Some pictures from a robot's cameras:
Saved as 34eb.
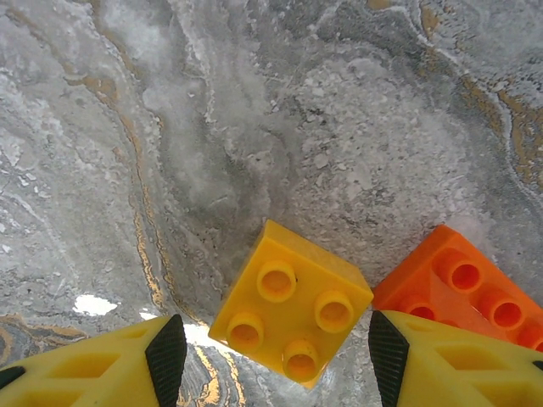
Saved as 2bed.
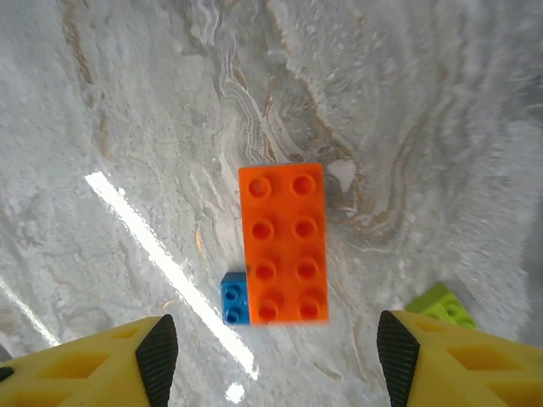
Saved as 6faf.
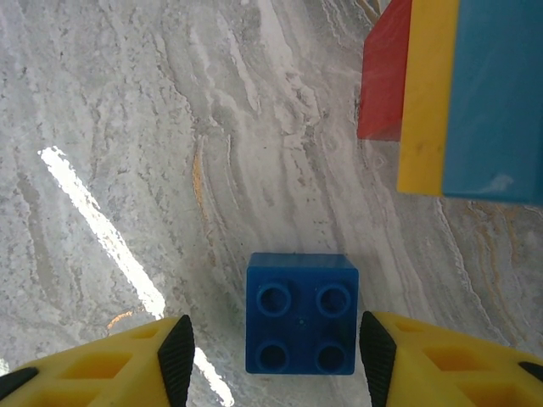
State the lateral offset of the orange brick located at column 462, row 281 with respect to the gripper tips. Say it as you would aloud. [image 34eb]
five centimetres to the right
